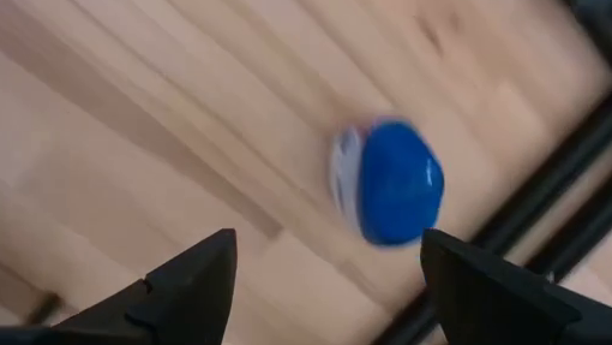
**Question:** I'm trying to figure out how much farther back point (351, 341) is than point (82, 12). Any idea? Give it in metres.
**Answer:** approx. 0.077 metres

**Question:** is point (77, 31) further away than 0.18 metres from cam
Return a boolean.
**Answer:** true

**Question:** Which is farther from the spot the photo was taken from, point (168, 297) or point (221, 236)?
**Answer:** point (221, 236)

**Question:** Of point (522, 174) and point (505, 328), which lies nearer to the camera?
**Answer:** point (505, 328)

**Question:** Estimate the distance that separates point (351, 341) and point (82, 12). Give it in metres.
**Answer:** approx. 0.297 metres

